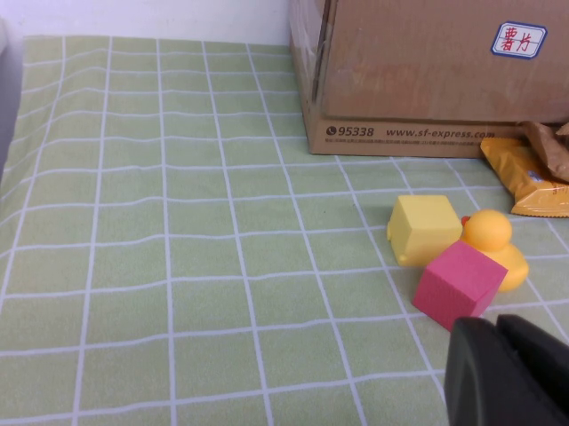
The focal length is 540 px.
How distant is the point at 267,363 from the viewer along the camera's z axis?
0.304 metres

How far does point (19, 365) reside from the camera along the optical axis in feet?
0.942

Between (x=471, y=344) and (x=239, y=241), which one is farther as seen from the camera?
(x=239, y=241)

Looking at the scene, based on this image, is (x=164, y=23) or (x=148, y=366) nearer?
(x=148, y=366)

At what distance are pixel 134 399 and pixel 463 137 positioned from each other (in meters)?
0.336

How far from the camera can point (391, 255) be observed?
381 millimetres

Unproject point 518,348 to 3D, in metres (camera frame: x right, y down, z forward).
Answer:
(0.042, 0.023, 0.096)

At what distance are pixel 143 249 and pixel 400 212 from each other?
176mm

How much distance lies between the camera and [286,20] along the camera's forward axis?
1.963 ft

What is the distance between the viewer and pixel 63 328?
0.307 meters

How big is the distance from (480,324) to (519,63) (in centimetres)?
36.4

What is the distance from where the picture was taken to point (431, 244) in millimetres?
361

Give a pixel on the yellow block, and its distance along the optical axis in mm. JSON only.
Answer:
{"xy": [422, 228], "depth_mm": 353}

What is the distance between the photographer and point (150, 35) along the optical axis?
1.946 feet

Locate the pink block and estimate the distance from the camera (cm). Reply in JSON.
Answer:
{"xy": [459, 285], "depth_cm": 31.7}

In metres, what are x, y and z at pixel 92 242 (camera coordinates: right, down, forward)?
(-0.126, 0.015, 0.359)

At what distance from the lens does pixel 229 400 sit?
28.5cm

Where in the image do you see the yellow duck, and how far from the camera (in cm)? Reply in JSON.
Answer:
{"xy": [495, 245], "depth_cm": 35.3}

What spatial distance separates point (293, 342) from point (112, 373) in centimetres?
10.2

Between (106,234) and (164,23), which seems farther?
(164,23)
